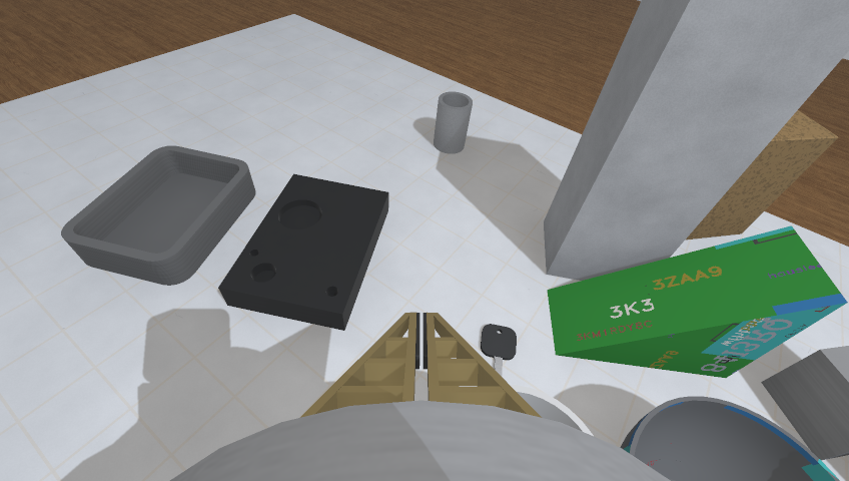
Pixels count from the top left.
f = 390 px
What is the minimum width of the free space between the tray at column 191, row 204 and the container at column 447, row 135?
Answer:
0.199 m
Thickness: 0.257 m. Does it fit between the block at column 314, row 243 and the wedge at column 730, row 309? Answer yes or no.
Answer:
No
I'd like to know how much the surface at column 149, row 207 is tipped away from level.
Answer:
0 degrees
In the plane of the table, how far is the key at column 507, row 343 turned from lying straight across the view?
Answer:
80 degrees
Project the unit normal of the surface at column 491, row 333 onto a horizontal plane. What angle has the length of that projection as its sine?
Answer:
1 degree
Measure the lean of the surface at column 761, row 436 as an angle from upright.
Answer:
6 degrees
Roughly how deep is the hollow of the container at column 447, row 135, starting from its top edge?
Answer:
0.052 m
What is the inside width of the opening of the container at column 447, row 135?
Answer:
0.028 m
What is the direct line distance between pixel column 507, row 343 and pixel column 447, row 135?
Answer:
0.239 m
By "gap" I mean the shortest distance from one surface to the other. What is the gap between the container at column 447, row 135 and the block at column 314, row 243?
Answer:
0.114 m
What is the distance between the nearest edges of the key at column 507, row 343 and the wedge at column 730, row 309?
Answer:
0.029 m
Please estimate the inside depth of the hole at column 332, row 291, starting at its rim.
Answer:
0.010 m
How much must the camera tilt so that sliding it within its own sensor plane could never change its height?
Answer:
42 degrees
